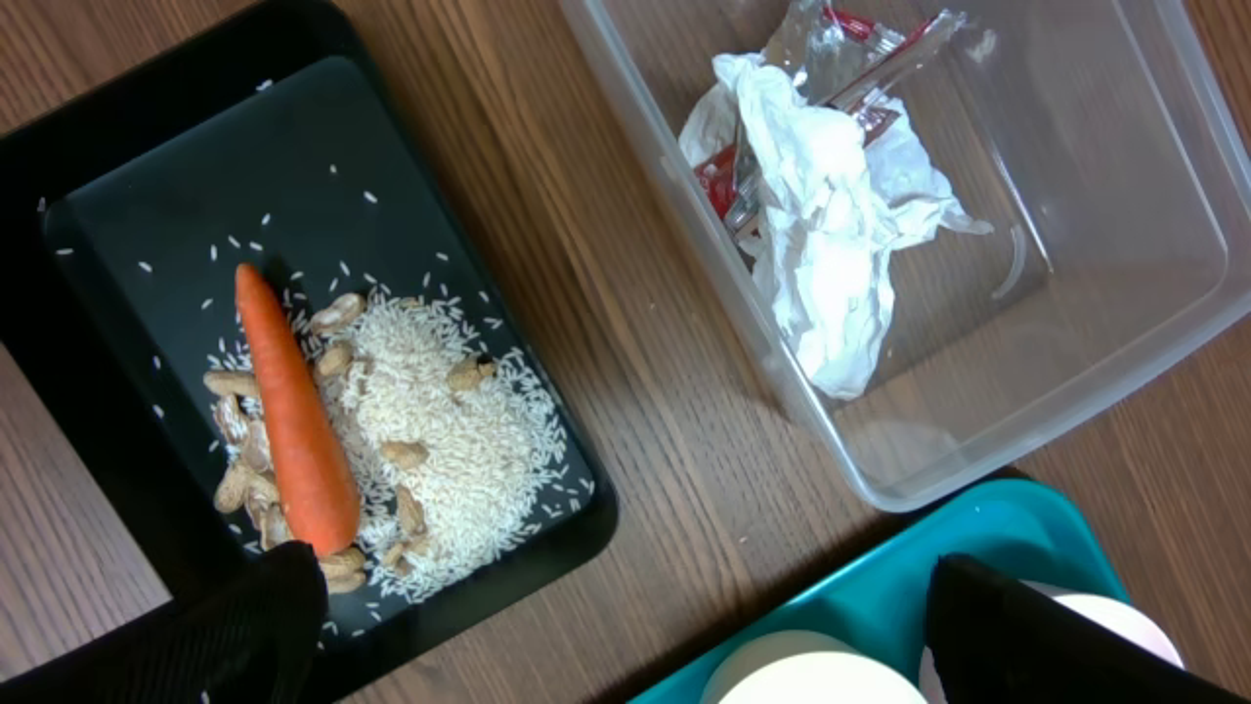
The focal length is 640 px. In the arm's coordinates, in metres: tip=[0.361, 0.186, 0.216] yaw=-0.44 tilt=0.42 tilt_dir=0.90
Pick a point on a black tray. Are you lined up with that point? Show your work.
Black tray: pixel (149, 173)
Where the gripper would land: (581, 401)
Gap right in the image: about -0.200 m
Gap up in the image: about 0.105 m
Image right, in the arm's axes = (cos(yaw), sin(yaw)) = (cos(-0.44), sin(-0.44)) = (0.905, -0.426)
Image up, in the arm's axes = (-sin(yaw), cos(yaw)) = (0.426, 0.905)
Move = gap right * image right + gap up * image up = -0.200 * (0.905, -0.426) + 0.105 * (0.426, 0.905) = (-0.136, 0.180) m
Target = tip + move = (0.361, 0.186) + (-0.136, 0.180) = (0.225, 0.366) m
Distance to move = sqrt((-0.136)^2 + 0.180^2) = 0.226 m
Lined up (within 0.02 m)? 0.226 >= 0.02, so no
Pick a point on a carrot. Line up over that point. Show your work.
Carrot: pixel (319, 497)
Where the gripper would land: (581, 401)
Gap right in the image: about -0.116 m
Gap up in the image: about -0.040 m
Image right, in the arm's axes = (cos(yaw), sin(yaw)) = (cos(-0.44), sin(-0.44)) = (0.905, -0.426)
Image up, in the arm's axes = (-sin(yaw), cos(yaw)) = (0.426, 0.905)
Move = gap right * image right + gap up * image up = -0.116 * (0.905, -0.426) + (-0.040) * (0.426, 0.905) = (-0.122, 0.013) m
Target = tip + move = (0.361, 0.186) + (-0.122, 0.013) = (0.239, 0.199) m
Distance to move = sqrt((-0.122)^2 + 0.013^2) = 0.123 m
Lined up before the move (within 0.02 m)? 0.123 >= 0.02, so no
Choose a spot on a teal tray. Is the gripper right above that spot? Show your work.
Teal tray: pixel (1009, 521)
Where the gripper would land: (581, 401)
Gap right in the image: about 0.226 m
Gap up in the image: about -0.064 m
Image right, in the arm's axes = (cos(yaw), sin(yaw)) = (cos(-0.44), sin(-0.44)) = (0.905, -0.426)
Image up, in the arm's axes = (-sin(yaw), cos(yaw)) = (0.426, 0.905)
Move = gap right * image right + gap up * image up = 0.226 * (0.905, -0.426) + (-0.064) * (0.426, 0.905) = (0.177, -0.154) m
Target = tip + move = (0.361, 0.186) + (0.177, -0.154) = (0.538, 0.032) m
Distance to move = sqrt(0.177^2 + (-0.154)^2) = 0.235 m
Lined up (within 0.02 m)? 0.235 >= 0.02, so no
